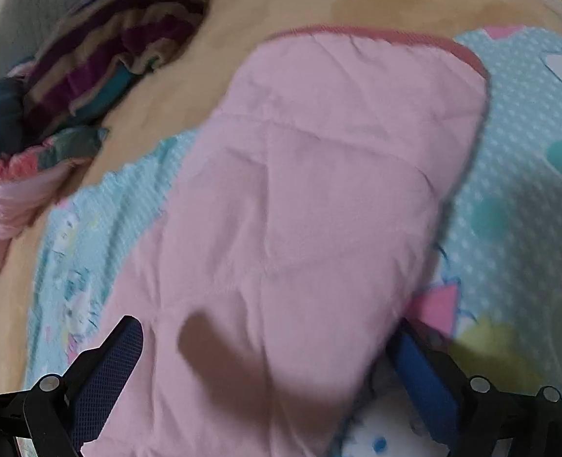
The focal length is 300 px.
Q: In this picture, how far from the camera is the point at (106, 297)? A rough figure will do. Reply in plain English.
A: The estimated depth of the point at (106, 297) from the camera is 7 in.
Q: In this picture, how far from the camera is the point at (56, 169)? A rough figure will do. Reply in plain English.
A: The estimated depth of the point at (56, 169) from the camera is 14 in.
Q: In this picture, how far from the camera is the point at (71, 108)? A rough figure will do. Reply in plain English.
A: The estimated depth of the point at (71, 108) from the camera is 14 in.
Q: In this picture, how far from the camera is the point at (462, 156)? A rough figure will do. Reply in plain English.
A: The estimated depth of the point at (462, 156) from the camera is 4 in.
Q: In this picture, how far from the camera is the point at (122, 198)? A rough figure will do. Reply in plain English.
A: The estimated depth of the point at (122, 198) from the camera is 8 in.
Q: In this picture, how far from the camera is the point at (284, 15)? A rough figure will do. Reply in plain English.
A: The estimated depth of the point at (284, 15) from the camera is 9 in.
